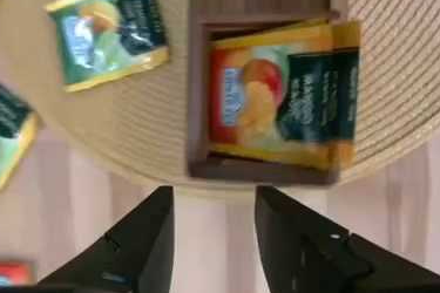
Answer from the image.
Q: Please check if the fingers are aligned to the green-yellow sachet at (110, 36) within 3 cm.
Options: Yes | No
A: No
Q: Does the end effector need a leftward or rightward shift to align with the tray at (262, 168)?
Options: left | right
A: right
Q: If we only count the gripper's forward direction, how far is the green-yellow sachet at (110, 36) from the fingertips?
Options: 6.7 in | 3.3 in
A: 6.7 in
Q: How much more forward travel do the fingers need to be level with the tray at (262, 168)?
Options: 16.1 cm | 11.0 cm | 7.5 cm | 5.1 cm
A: 7.5 cm
